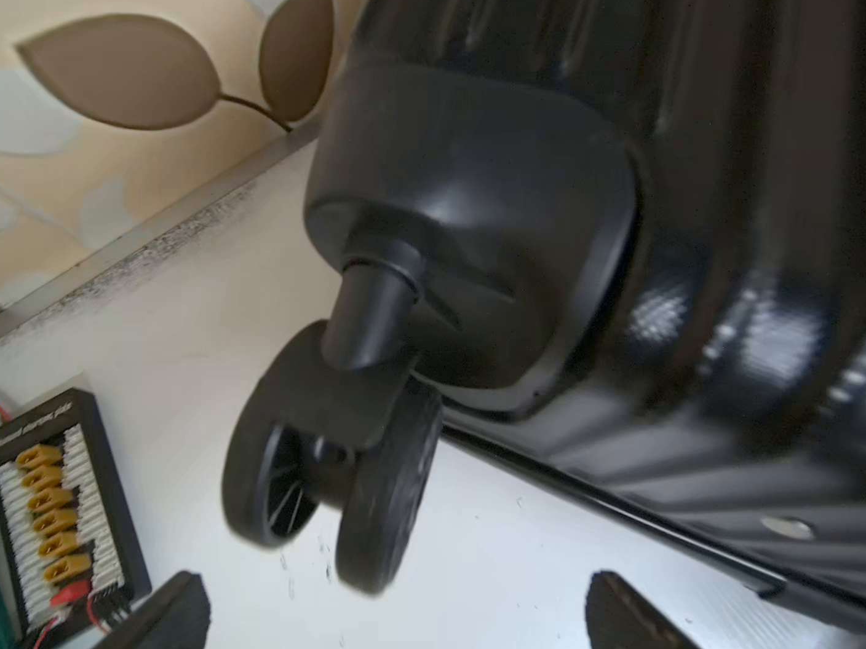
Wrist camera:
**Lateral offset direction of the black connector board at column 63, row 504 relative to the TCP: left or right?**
Easy: left.

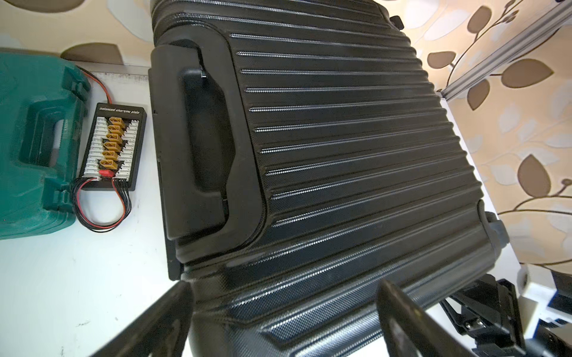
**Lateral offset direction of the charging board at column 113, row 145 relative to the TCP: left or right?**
Easy: left.

